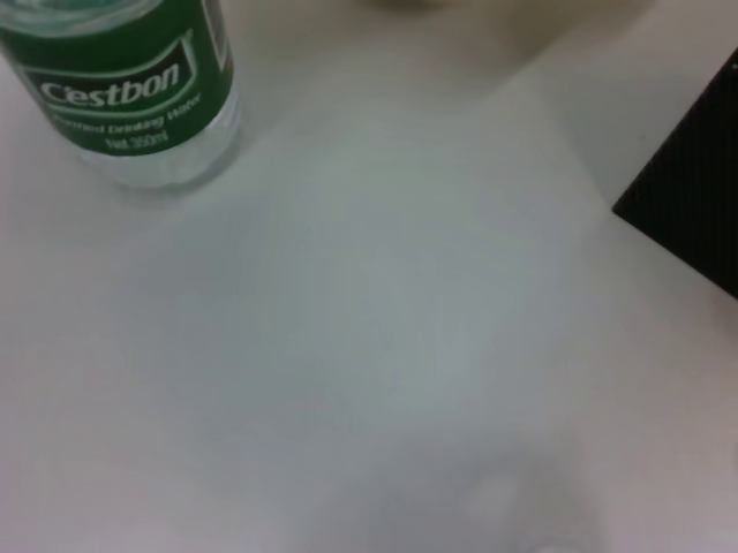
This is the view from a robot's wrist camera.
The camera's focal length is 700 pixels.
Between the pen holder at x=692, y=219 and the spot at pixel x=166, y=484, the distance is 0.173 metres.
The distance separating the spot at pixel x=465, y=495 and the spot at pixel x=400, y=82 is roughly 0.144 metres.
The pen holder at x=692, y=219 appears at a camera distance of 0.212 metres.
From the look of it, the spot at pixel x=700, y=45 is 0.263 metres from the camera.
Measured in 3D, the distance from the spot at pixel x=622, y=20 to the spot at pixel x=377, y=183 is 0.117 metres.
The camera is separated from the spot at pixel x=465, y=495 by 0.203 metres.
The spot at pixel x=377, y=183 sits 0.238 metres from the camera.
Given the spot at pixel x=503, y=478 and the spot at pixel x=400, y=82, the farther one from the lens is the spot at pixel x=400, y=82.
